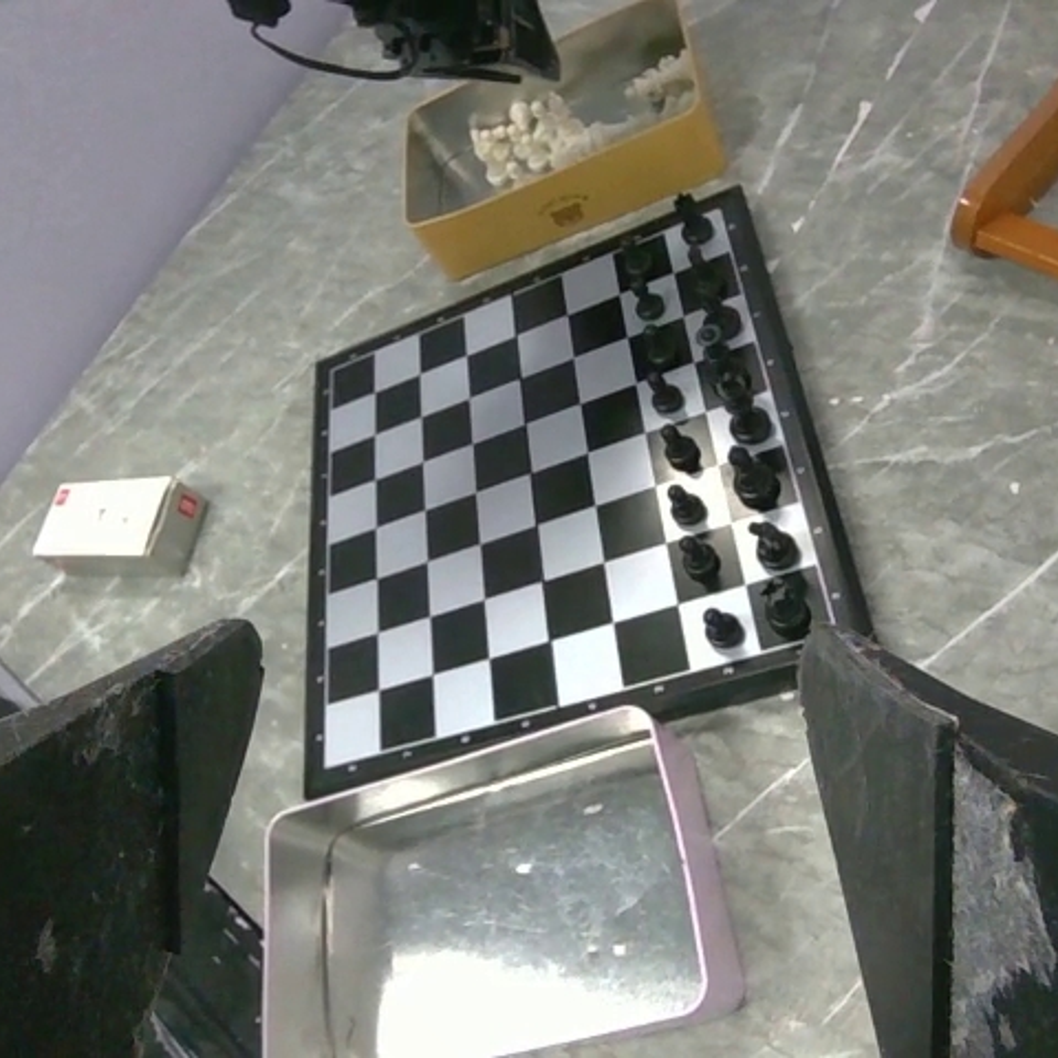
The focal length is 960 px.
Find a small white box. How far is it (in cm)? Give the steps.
Pixel: (122, 523)
Edges: (120, 479), (120, 574)
Size in the image = 574 − 479 = 95 px
Actual size ≈ 6.1 cm
Distance from the camera = focal length × actual size ÷ size in the image = 960 × 6.1 ÷ 95 = 61.6 cm
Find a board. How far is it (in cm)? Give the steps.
Pixel: (503, 596)
Edges: (312, 567), (810, 424)
Size in the image = √((810 − 312)² + (567 − 424)²) = 518 px
Actual size ≈ 27.9 cm
Distance from the camera = focal length × actual size ÷ size in the image = 960 × 27.9 ÷ 518 = 51.7 cm
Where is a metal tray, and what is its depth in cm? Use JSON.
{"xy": [497, 913], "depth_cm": 41.8}
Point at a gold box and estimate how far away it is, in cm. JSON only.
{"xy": [479, 225], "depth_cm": 56.9}
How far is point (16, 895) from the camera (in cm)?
8.4
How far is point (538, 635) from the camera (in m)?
0.454
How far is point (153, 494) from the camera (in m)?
0.595
